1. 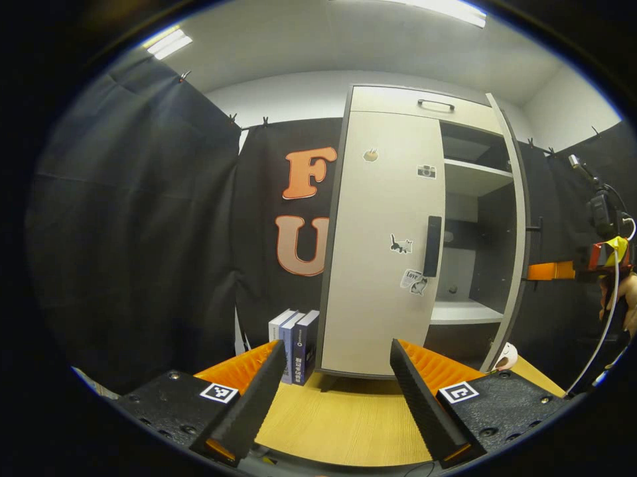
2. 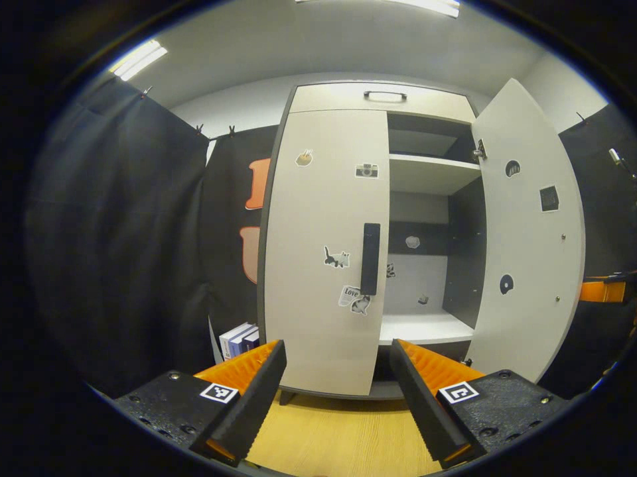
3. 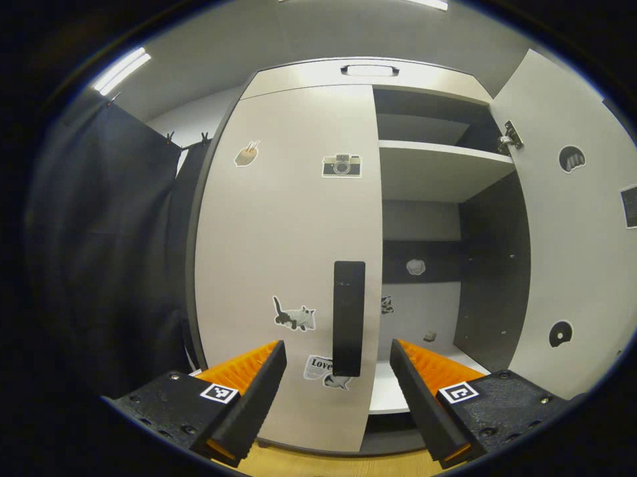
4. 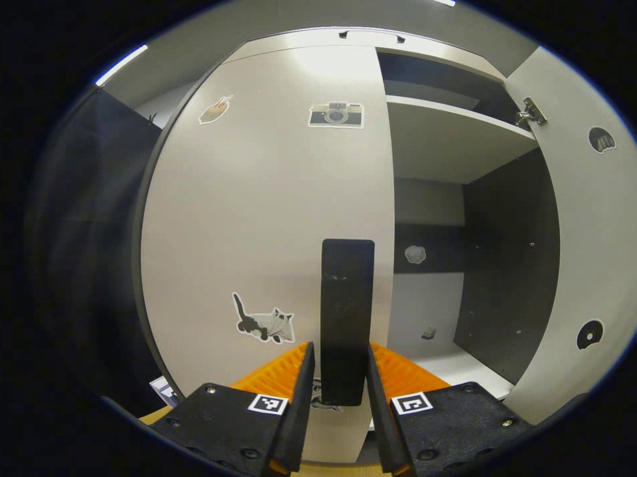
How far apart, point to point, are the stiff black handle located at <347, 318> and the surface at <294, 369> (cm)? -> Roughly 4.8 centimeters
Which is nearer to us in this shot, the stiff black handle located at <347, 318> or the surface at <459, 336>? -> The stiff black handle located at <347, 318>
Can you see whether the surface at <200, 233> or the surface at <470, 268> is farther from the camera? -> The surface at <470, 268>
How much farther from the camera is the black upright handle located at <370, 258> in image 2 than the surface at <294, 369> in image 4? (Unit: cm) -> 28.0 centimeters
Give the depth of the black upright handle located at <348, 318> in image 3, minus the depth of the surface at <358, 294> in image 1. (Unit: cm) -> -27.4 centimeters
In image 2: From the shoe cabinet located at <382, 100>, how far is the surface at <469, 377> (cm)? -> Roughly 63.7 centimeters
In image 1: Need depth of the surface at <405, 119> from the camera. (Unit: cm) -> Roughly 47.2 centimeters
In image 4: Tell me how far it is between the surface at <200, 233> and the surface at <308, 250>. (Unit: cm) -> Roughly 10.2 centimeters
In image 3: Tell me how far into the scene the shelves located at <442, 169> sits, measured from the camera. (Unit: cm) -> Roughly 30.7 centimeters
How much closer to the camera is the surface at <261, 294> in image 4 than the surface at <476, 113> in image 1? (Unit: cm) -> 25.5 centimeters
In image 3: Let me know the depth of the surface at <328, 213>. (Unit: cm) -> Roughly 25.0 centimeters
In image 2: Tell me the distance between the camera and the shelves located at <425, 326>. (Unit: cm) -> Roughly 46.1 centimeters
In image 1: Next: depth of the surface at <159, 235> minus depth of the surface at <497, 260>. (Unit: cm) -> Roughly 22.7 centimeters
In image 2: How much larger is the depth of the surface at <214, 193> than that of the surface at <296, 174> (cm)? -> Roughly 66.0 centimeters
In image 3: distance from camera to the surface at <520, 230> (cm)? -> Roughly 22.9 centimeters
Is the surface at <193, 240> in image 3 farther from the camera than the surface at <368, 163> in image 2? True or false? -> False
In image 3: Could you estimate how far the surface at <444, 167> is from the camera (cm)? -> Roughly 29.8 centimeters
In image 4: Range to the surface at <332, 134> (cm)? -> Roughly 16.7 centimeters
